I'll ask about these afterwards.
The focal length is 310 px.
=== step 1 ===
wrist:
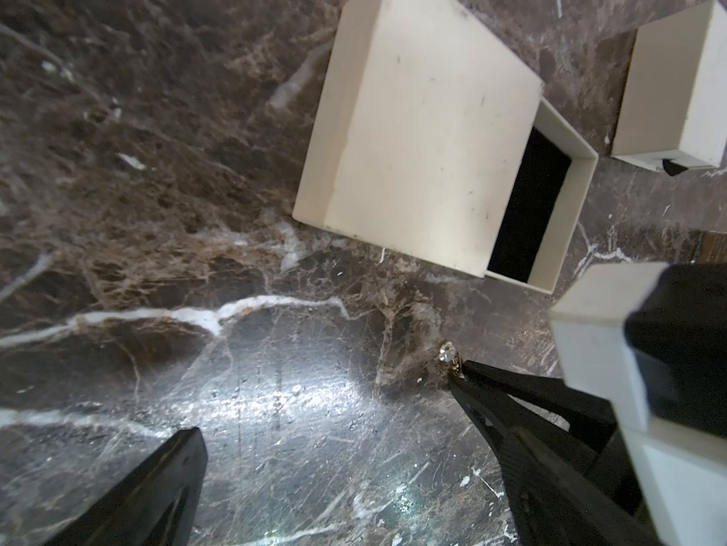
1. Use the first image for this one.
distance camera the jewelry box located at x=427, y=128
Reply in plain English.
The depth of the jewelry box located at x=427, y=128 is 0.105m.
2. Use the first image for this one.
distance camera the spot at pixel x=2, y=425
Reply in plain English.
From where the picture was taken, the spot at pixel x=2, y=425 is about 0.092m away.
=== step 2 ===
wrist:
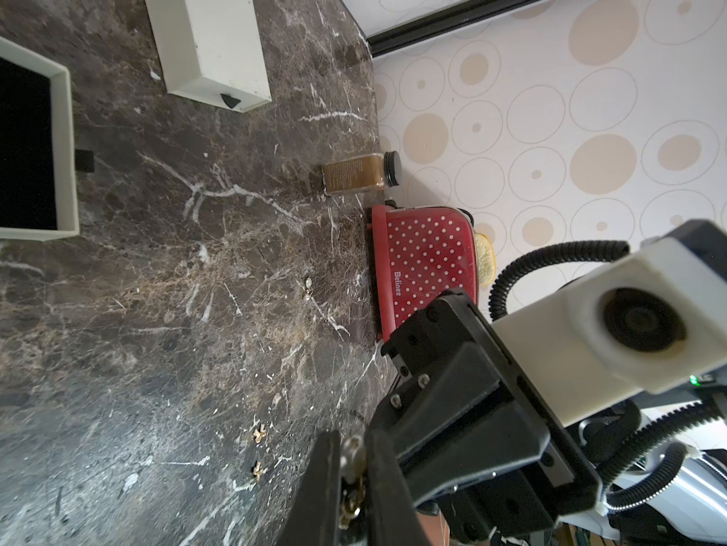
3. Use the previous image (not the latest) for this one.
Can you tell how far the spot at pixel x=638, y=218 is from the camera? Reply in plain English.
The estimated depth of the spot at pixel x=638, y=218 from the camera is 0.277m.
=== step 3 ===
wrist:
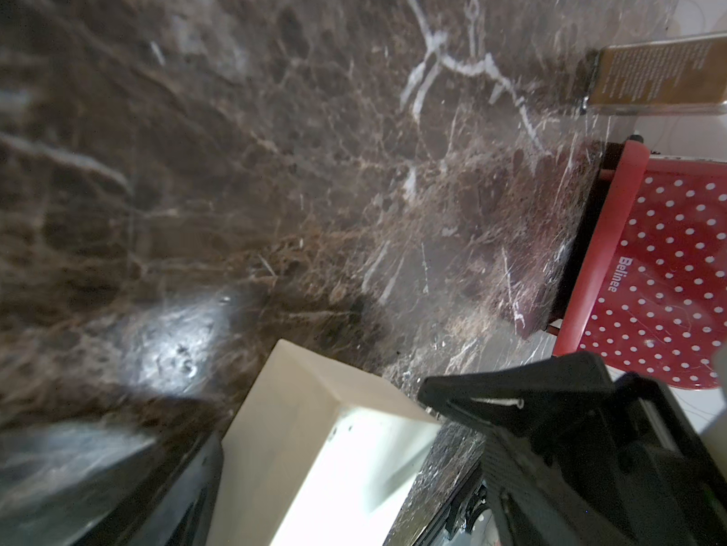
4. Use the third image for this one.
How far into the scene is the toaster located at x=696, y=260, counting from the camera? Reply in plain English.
The toaster located at x=696, y=260 has a depth from the camera of 0.352m.
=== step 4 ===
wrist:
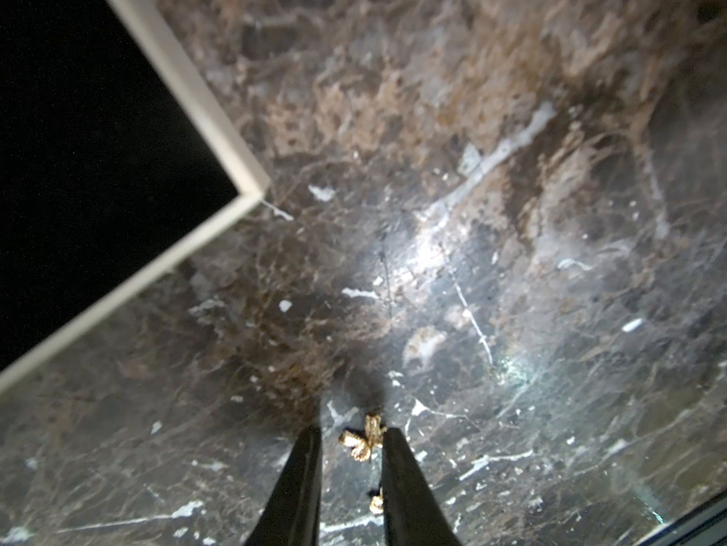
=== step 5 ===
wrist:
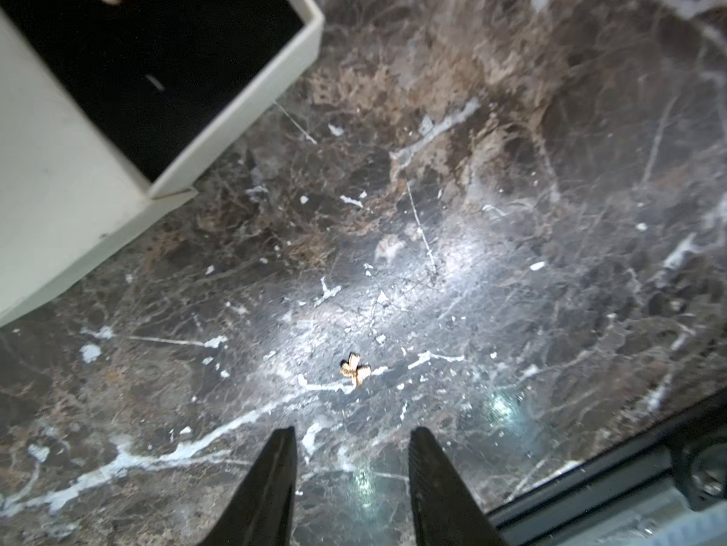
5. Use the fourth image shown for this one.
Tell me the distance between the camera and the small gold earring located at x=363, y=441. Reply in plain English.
Along the camera's viewing axis, the small gold earring located at x=363, y=441 is 0.102m out.
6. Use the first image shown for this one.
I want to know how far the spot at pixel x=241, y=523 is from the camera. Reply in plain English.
The spot at pixel x=241, y=523 appears at a camera distance of 0.142m.
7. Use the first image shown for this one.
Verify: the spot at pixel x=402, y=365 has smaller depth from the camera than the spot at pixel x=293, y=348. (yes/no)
no
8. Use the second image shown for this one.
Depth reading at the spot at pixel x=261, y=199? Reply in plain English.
The depth of the spot at pixel x=261, y=199 is 0.308m.
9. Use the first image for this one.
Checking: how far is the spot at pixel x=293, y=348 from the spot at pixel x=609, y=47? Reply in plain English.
In the real scene, the spot at pixel x=293, y=348 and the spot at pixel x=609, y=47 are separated by 0.266m, point to point.
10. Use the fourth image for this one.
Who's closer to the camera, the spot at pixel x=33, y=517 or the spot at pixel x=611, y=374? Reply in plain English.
In the comparison between the spot at pixel x=33, y=517 and the spot at pixel x=611, y=374, the closer to the camera is the spot at pixel x=33, y=517.
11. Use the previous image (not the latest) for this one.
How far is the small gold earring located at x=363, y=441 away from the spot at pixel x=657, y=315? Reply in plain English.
The spot at pixel x=657, y=315 lies at a distance from the small gold earring located at x=363, y=441 of about 0.112m.
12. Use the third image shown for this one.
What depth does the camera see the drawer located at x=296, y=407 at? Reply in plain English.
The depth of the drawer located at x=296, y=407 is 0.091m.
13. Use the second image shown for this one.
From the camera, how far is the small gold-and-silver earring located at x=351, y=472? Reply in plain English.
The depth of the small gold-and-silver earring located at x=351, y=472 is 0.088m.
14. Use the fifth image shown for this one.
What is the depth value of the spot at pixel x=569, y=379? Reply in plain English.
From the lens, the spot at pixel x=569, y=379 is about 0.186m away.
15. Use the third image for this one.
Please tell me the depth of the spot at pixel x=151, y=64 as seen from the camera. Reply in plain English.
The depth of the spot at pixel x=151, y=64 is 0.060m.
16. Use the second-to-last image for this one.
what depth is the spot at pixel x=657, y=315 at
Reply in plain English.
The z-distance from the camera to the spot at pixel x=657, y=315 is 0.113m.
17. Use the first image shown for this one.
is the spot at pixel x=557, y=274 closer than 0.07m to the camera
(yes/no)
no
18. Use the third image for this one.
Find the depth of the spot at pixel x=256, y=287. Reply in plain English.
The spot at pixel x=256, y=287 is at a depth of 0.093m.
